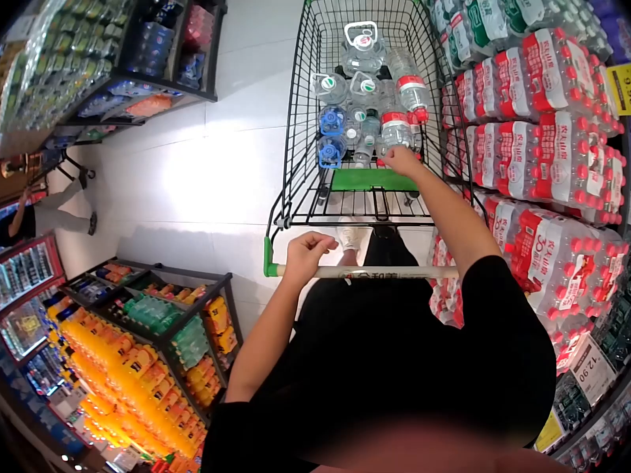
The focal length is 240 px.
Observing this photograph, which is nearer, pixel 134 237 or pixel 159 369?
pixel 159 369

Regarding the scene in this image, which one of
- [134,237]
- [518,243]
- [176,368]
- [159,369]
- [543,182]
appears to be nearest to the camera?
[543,182]

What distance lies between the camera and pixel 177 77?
3.098 ft

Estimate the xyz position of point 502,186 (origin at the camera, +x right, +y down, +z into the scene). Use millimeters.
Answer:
(609, -161, 604)

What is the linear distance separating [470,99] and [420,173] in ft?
2.31

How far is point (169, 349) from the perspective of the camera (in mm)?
1056

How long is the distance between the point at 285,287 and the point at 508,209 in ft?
2.26

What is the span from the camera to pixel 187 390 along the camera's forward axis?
44.73 inches

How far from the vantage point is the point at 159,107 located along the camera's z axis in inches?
47.22

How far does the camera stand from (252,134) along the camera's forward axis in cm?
141.6

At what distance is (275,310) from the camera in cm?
42.8

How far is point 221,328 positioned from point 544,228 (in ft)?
5.83

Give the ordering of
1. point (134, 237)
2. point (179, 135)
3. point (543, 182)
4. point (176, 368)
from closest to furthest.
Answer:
point (543, 182)
point (176, 368)
point (179, 135)
point (134, 237)

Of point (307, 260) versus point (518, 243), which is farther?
point (518, 243)

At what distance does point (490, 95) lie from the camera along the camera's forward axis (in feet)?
1.97

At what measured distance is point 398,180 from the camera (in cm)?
66.1

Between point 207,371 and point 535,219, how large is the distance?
5.881 feet

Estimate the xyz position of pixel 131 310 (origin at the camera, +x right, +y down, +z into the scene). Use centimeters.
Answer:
(-114.5, 46.3, 113.4)

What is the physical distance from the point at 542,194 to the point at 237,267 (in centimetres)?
177.4

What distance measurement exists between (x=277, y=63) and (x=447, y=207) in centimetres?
131.0

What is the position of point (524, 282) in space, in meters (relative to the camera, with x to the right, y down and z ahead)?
(0.566, 0.127, 0.465)

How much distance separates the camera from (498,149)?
2.071 feet
